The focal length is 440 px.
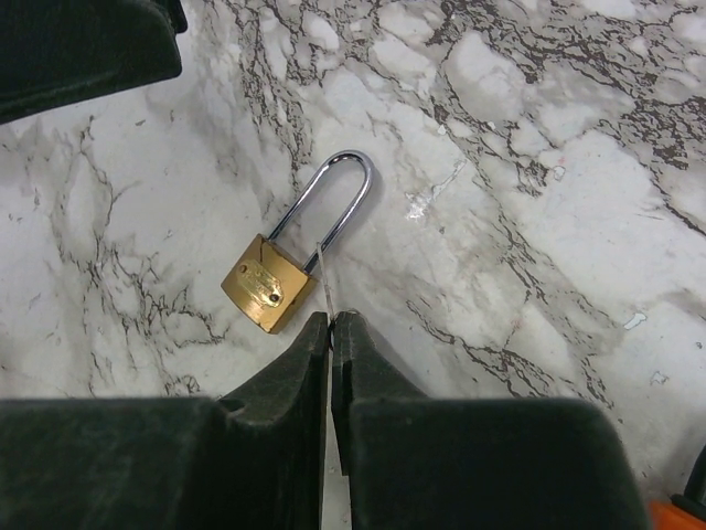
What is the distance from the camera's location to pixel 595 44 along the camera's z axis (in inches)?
5.77

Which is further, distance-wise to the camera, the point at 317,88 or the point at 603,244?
the point at 317,88

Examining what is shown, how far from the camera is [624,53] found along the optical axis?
14.3 centimetres

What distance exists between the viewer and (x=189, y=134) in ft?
0.66

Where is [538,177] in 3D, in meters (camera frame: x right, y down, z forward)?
(0.062, -0.030, 0.145)

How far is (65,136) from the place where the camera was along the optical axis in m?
0.23

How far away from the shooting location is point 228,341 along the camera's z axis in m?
0.17

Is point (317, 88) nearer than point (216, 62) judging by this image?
Yes

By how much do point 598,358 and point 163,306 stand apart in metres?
0.17

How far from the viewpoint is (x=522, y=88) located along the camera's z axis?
0.15 meters

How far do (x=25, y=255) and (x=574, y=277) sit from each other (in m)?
0.26

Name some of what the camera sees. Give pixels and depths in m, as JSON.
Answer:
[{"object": "thin key", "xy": [323, 271], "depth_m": 0.164}, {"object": "brass padlock", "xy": [265, 288], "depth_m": 0.159}]

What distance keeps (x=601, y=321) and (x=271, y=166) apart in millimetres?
134

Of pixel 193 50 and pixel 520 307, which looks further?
pixel 193 50

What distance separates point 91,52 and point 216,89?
12.1 cm

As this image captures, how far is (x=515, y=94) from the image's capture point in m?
0.15

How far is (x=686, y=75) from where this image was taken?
5.33 inches

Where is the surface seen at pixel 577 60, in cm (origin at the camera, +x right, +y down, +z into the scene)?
(7.6, -7.1, 14.8)
